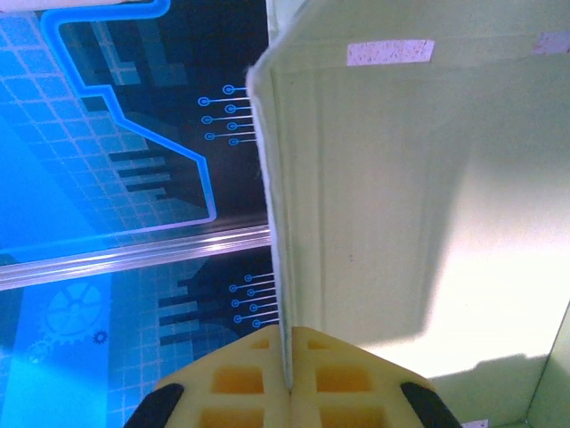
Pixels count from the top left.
<question>I'd like to know how much farther the spot at pixel (198, 316) is than the spot at pixel (141, 185) from where the camera is.</question>
<answer>12.2cm.</answer>
<question>Checking: how far is the spot at pixel (211, 274) from my camera right now?</question>
<answer>83.4cm.</answer>
<question>Quick one: depth of the spot at pixel (150, 241)?</question>
<answer>82.5cm.</answer>
<question>Tell me how far into the scene the spot at pixel (139, 264) sits, measured from the camera.</question>
<answer>82.8cm.</answer>
